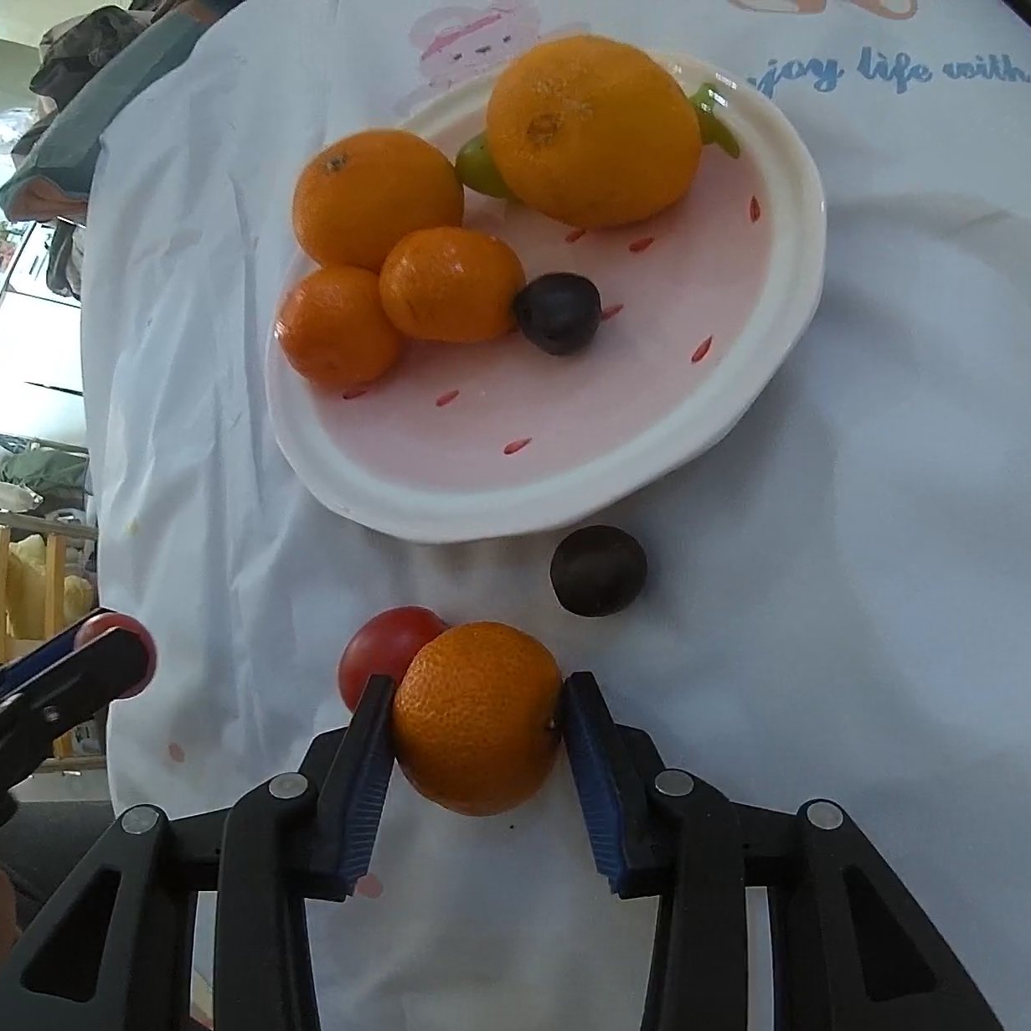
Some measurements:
Euclidean distance the plate seen at (476, 440) to the orange seen at (476, 739): 9.0 cm
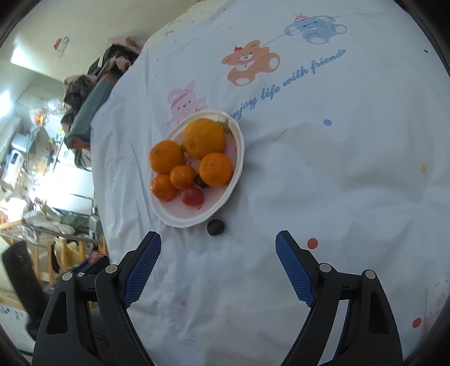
Euclidean distance the orange seen at (216, 168) to the cloth seen at (339, 107): 17.5 cm
